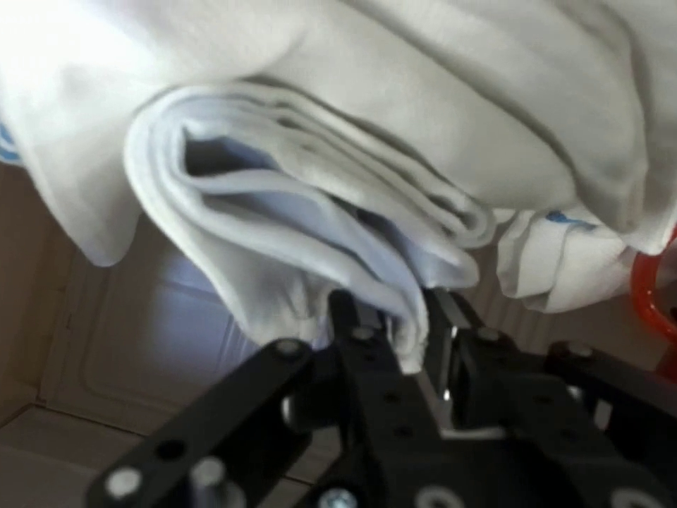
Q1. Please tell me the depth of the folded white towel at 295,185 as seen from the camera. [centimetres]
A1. 12.9 cm.

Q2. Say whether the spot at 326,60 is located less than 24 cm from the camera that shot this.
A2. Yep.

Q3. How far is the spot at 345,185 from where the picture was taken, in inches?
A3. 5.0 in.

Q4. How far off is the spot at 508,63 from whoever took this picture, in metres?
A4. 0.103 m.

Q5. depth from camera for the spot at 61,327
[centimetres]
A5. 33.1 cm.

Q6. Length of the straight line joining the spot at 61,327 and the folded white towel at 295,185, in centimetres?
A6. 27.5 cm.

